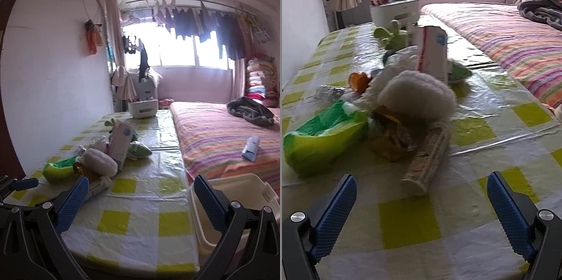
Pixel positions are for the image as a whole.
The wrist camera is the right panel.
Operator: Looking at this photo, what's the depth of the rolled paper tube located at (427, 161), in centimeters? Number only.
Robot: 21.2
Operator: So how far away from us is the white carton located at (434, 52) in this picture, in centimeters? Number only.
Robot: 30.5
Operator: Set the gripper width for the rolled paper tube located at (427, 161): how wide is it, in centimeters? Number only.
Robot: 2.9
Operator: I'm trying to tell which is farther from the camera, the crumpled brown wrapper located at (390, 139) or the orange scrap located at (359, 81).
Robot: orange scrap
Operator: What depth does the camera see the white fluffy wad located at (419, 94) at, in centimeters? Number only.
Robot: 23.2
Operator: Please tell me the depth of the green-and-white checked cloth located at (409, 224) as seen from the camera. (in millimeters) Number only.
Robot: 183
